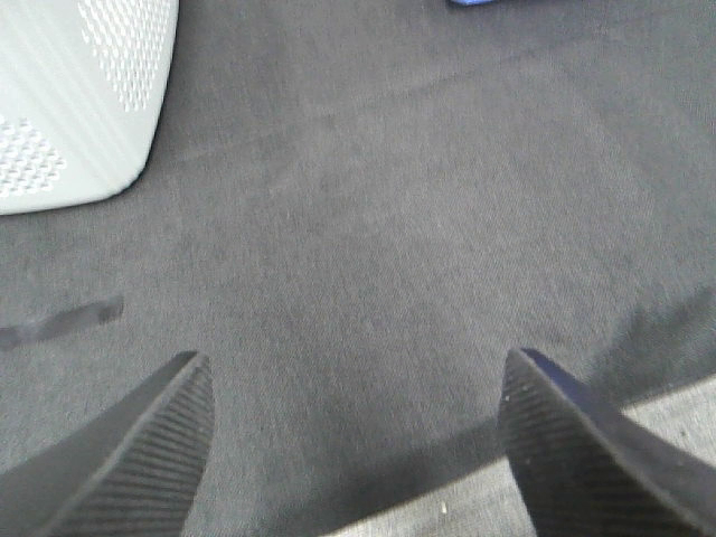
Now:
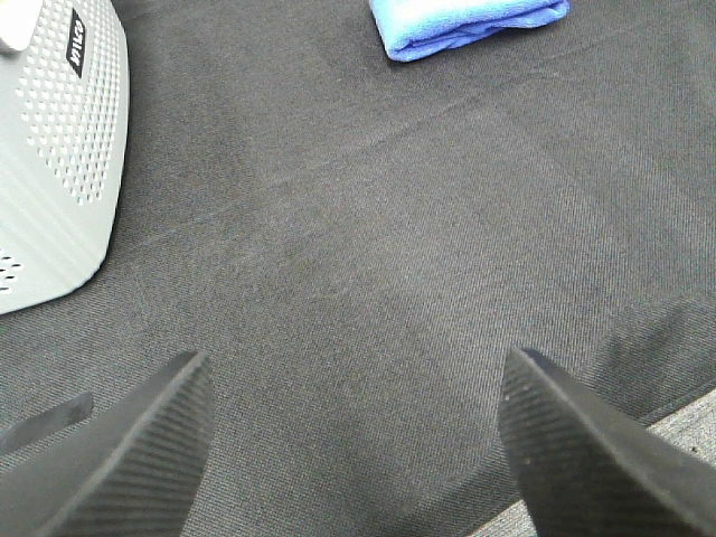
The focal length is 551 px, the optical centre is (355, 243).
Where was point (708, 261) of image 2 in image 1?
out of view
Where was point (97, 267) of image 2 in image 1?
[136, 176]
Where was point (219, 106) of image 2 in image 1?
[269, 29]
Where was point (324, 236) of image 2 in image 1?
[362, 175]
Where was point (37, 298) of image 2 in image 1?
[76, 198]
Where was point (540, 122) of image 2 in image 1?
[596, 85]
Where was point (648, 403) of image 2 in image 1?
[660, 377]
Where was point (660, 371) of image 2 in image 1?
[678, 349]
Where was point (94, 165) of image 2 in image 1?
[142, 72]
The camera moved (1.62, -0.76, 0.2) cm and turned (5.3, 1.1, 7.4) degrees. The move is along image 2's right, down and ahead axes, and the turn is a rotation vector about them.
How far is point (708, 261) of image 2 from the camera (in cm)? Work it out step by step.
Match in image 1: out of view, so can't triangulate
Estimated depth ~ 37.8 cm
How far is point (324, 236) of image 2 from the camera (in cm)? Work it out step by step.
Match in image 1: (362, 175)
Lens distortion: small
Corrected for the turn = (362, 175) rotated by (-5.3, -1.1, -7.4) degrees = (346, 227)
Disparity in x = 346 - 324 = 22 px
Pixels from centre = 346 - 355 = -9 px
Depth = (focal length * move right - pixels from centre * move ahead) / disparity = (551 * 1.62 - (-9) * 0.2) / 22 = (892.62 - (-1.8)) / 22 = 894.42 / 22 = 40.7 cm
